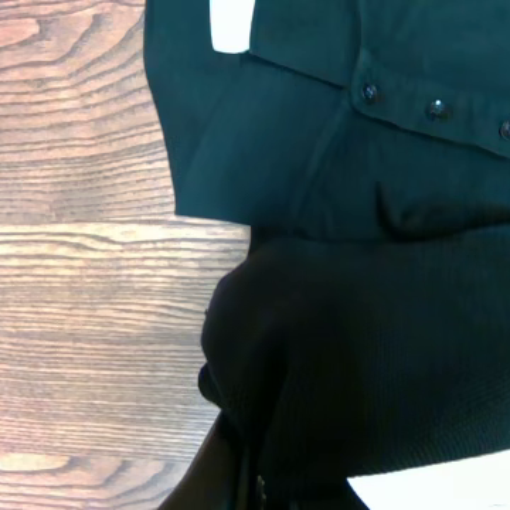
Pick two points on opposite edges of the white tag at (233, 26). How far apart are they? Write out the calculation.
Actual span ≈ 2.2 cm
Edge pixels: (211, 26), (251, 26)
Apparent span = 251 - 211 = 40 px
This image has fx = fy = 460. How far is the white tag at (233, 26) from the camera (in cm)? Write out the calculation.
Depth = focal length · actual span / apparent span = 460 · 2.2 / 40 = 25.3 cm
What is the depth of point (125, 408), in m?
0.305
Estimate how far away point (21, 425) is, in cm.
31.8
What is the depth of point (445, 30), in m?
0.233
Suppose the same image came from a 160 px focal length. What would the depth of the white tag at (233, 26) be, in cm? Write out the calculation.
Depth = focal length · actual span / apparent span = 160 · 2.2 / 40 = 8.8 cm
